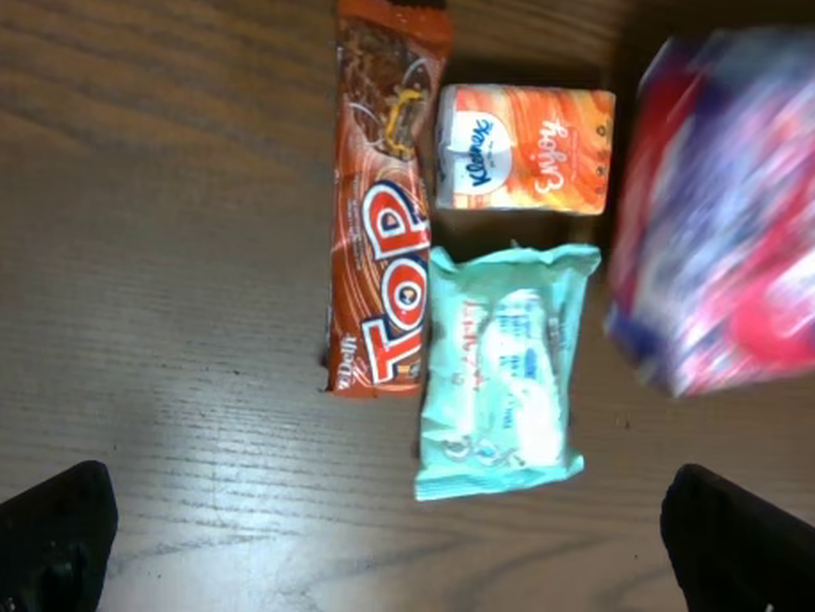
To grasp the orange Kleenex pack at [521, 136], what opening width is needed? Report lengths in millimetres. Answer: 50 millimetres
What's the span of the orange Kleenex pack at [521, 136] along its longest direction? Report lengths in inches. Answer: 2.9 inches
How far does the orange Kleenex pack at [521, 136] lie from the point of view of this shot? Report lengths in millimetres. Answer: 243 millimetres
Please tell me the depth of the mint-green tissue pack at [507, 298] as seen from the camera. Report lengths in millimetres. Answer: 254 millimetres
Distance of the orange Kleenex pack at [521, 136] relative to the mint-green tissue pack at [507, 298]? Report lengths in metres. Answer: 0.069 metres
